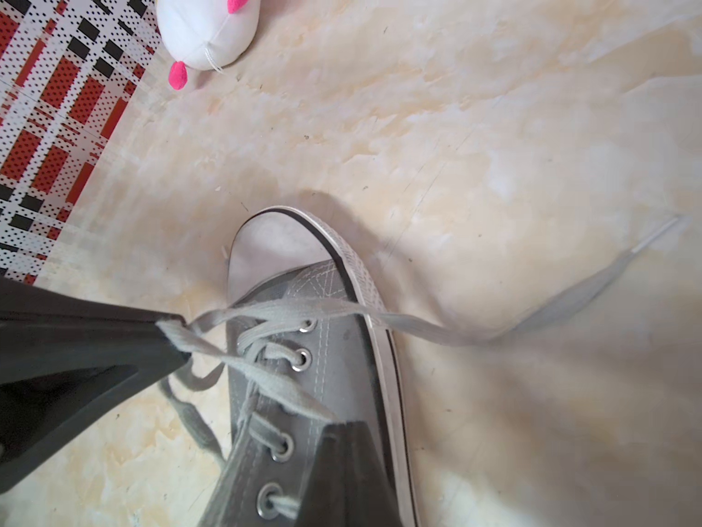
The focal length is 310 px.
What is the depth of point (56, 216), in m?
0.50
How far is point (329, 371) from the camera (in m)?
0.14
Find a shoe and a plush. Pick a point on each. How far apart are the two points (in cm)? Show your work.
Shoe: at (307, 355), depth ≈ 14.0 cm
Plush: at (209, 29), depth ≈ 28.7 cm
Offset across the image ≈ 26.8 cm
Depth offset = 28.7 − 14.0 = 14.7 cm
Distance = √(offset across the image² + depth offset²) = √(26.8² + 14.7²) = 30.6 cm
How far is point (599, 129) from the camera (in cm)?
14.3
